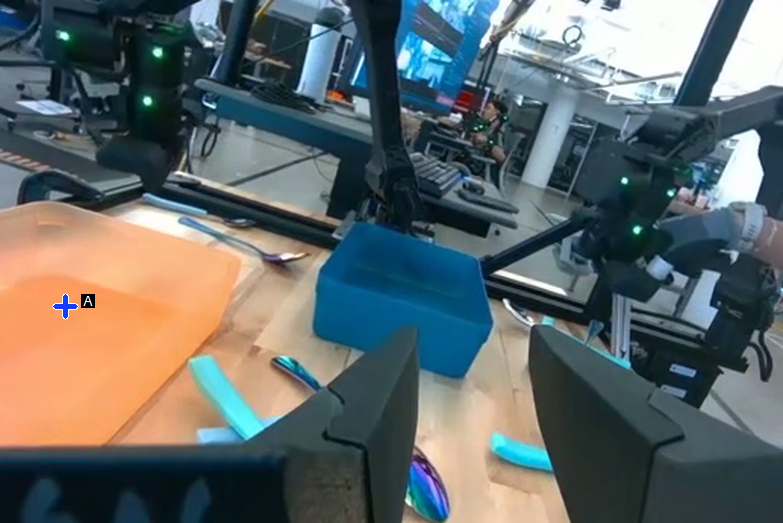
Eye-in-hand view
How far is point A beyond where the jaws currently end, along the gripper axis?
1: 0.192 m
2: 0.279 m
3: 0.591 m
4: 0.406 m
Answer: 2
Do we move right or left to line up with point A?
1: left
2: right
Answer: 1
